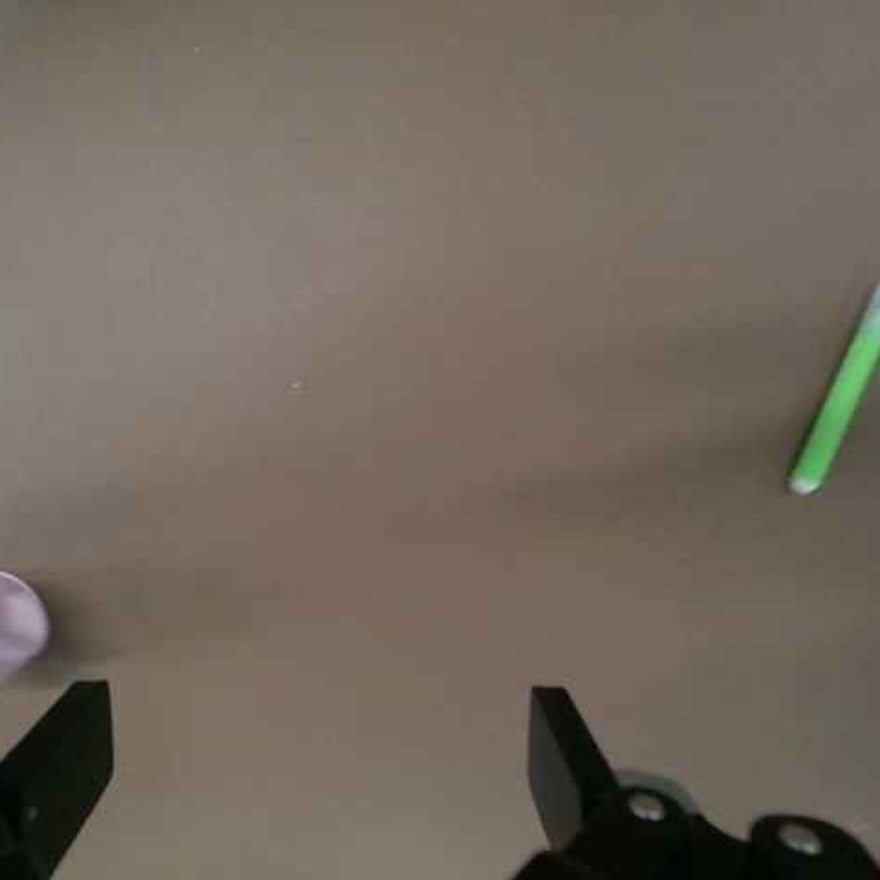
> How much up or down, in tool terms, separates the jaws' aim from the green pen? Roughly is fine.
up: 3 in
